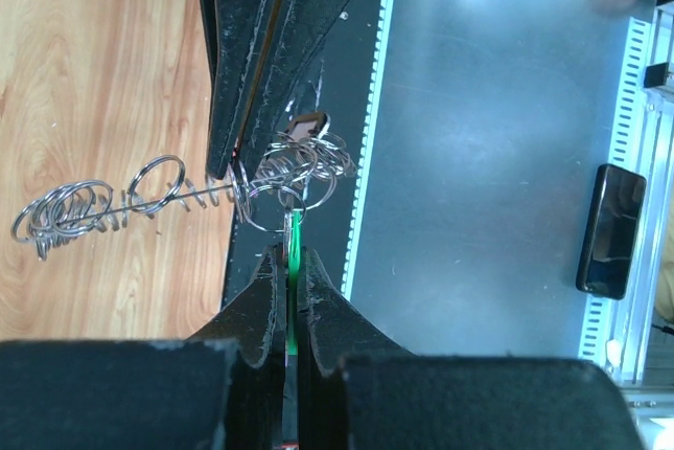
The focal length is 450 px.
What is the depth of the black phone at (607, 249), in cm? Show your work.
Physical size: about 16.4 cm
Opposite edges: (598, 295), (624, 169)
Apparent size = sqrt((624 - 598)^2 + (295 - 169)^2) = 129 px
Depth = focal length * physical size / apparent size = 450 * 16.4 / 129 = 57.2 cm
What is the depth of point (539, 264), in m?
0.546
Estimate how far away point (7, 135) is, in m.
0.364
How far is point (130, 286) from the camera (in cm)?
40.1
